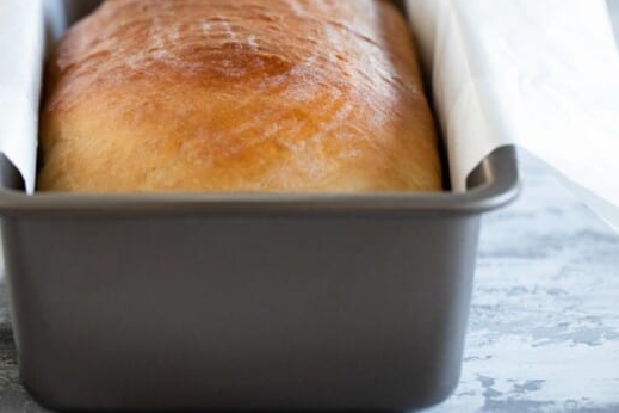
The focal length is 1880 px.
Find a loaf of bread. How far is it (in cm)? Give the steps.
Position in the image: (239, 88)
Edge pixels: (45, 92), (421, 85)
Span in the image = √((421 - 45)² + (92 - 85)²) = 376 px
True span ≈ 10.8 cm
Distance = focal length · true span / span in the image = 1880 · 10.8 / 376 = 54.0 cm
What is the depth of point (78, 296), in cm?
48.4
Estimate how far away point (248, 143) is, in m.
0.51
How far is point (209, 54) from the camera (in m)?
0.55
